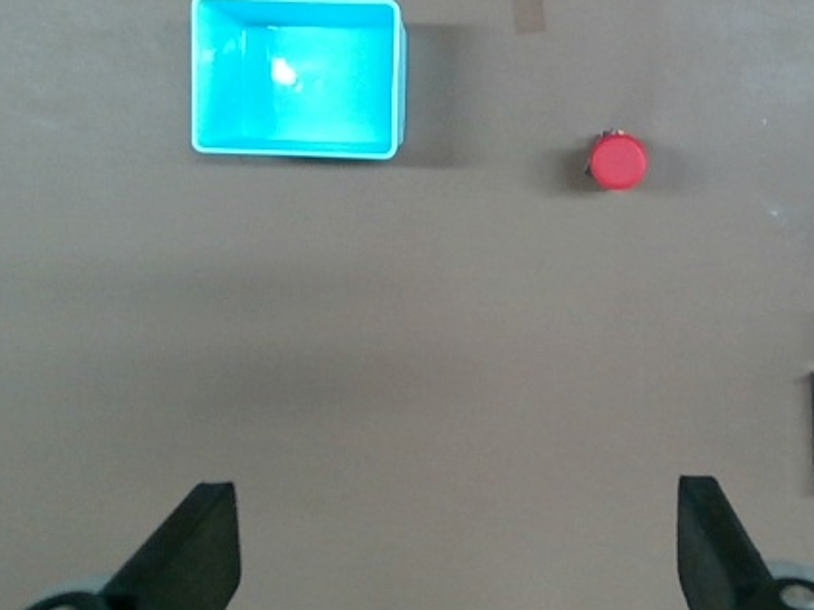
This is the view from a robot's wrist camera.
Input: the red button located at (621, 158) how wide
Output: 3.8 cm.
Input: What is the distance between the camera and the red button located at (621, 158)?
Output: 50.3 cm.
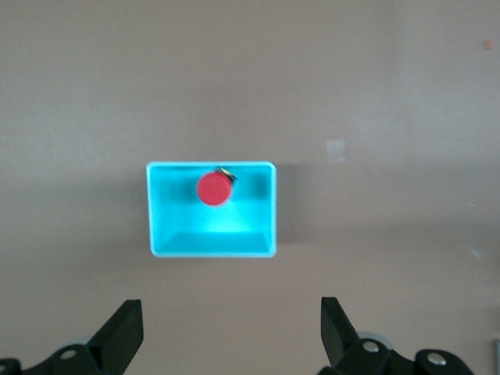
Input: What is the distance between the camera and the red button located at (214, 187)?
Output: 33.2 cm.
